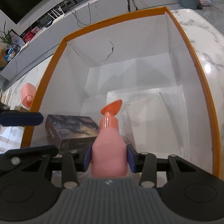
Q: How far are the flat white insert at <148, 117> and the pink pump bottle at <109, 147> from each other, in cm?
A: 8.6 cm or so.
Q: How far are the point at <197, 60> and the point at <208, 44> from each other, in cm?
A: 23.2 cm or so.
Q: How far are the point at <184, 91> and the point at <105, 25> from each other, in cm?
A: 18.3 cm or so.
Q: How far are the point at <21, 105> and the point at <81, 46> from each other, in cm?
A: 36.4 cm or so.
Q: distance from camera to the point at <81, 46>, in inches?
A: Approximately 10.1 in.
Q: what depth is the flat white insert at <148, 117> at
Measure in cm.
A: Around 18.5 cm.
